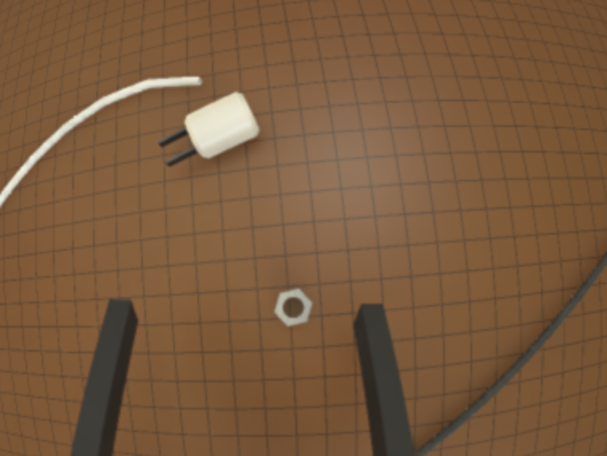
Question: What's the depth of the charger at pixel <215, 129> in this frame in inches? Leave out the unit.
Answer: 7.1

Question: please estimate depth for the nut at pixel <293, 318>
(Unit: inches) Leave out the unit.
Answer: 7.0

Question: What distance separates pixel <601, 276> from the camera in inches? Leave out the unit.
Answer: 7.2

